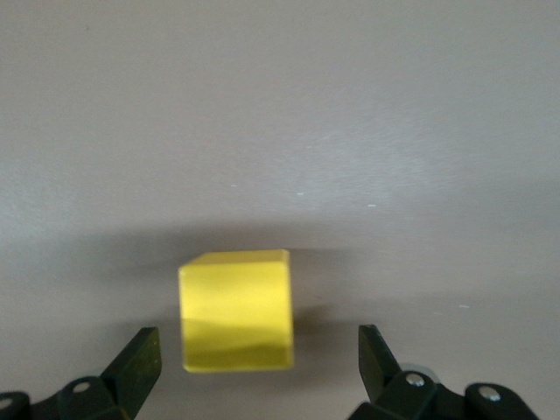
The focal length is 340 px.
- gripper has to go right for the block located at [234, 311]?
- No
